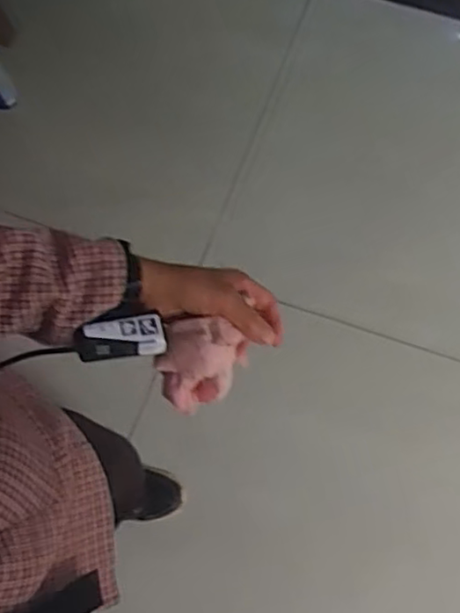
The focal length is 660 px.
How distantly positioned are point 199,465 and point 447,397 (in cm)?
53.5

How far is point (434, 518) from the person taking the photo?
51.18 inches

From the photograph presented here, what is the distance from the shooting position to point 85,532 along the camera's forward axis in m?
0.64

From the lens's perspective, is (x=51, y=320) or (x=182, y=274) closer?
(x=51, y=320)

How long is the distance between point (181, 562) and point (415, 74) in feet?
4.23

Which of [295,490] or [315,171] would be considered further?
[315,171]

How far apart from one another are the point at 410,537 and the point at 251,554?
32.3 centimetres

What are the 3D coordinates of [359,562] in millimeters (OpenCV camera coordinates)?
(261, 517, 1302)

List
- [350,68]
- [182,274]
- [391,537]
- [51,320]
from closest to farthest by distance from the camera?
[51,320], [182,274], [391,537], [350,68]

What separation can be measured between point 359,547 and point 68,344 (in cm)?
97.5

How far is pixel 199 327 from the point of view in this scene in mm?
580

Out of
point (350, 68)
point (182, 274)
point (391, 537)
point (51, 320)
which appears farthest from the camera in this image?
point (350, 68)

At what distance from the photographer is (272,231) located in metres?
1.75

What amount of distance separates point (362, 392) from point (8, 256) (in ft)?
3.27

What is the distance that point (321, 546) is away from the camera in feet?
4.34

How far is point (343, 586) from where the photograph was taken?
1293 millimetres

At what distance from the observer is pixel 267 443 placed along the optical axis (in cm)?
137.9

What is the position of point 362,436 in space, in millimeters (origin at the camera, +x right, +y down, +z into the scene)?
(278, 272, 1358)

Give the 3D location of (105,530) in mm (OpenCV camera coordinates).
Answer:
(-125, 227, 672)

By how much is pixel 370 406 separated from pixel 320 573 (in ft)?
1.16

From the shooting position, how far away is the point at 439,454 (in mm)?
1320

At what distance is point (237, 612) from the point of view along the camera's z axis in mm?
1292
